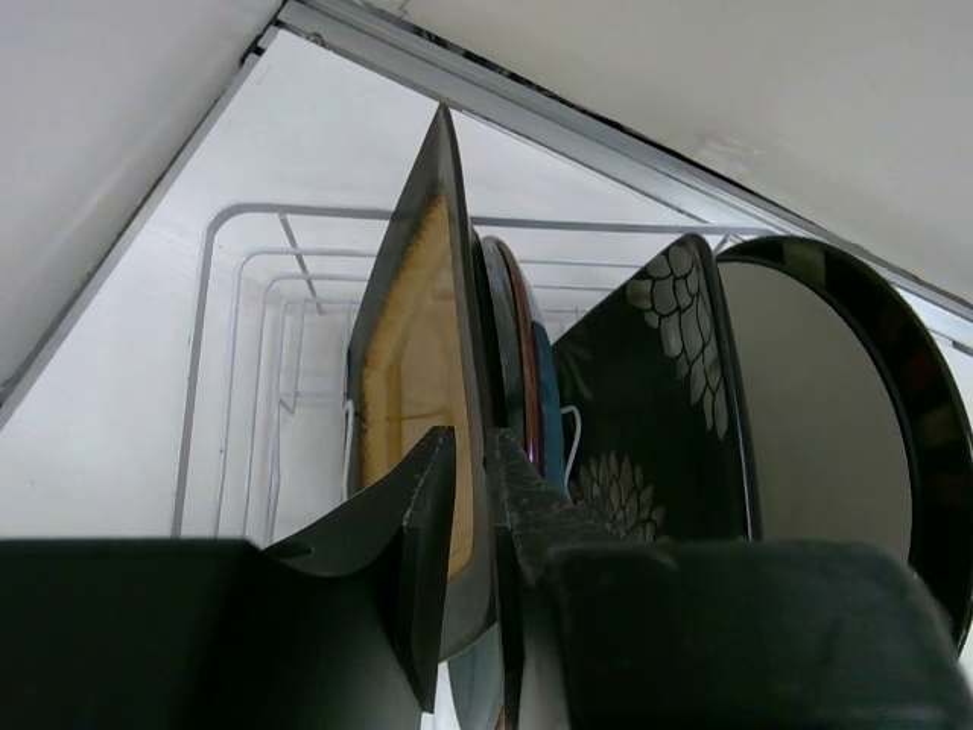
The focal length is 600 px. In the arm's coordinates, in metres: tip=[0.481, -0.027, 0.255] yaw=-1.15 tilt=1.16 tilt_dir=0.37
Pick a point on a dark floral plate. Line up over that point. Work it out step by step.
Dark floral plate: at (646, 364)
Spot straight below the gripper: (439, 499)
Gap right in the picture ≈ 0.086 m
Gap up in the picture ≈ 0.049 m
Picture right, in the arm's axes = (cos(yaw), sin(yaw)) = (cos(-1.15), sin(-1.15)) = (0.408, -0.913)
Picture up, in the arm's axes = (-sin(yaw), cos(yaw)) = (0.913, 0.408)
Move = gap right × picture right + gap up × picture up = 0.086 × (0.408, -0.913) + 0.049 × (0.913, 0.408) = (0.080, -0.059) m
Goal = tip + move = (0.481, -0.027) + (0.080, -0.059) = (0.561, -0.086) m
Distance to move = √(0.080² + (-0.059)²) = 0.099 m
Lined up before moving (within 0.02 m)? 0.099 ≥ 0.02, so no
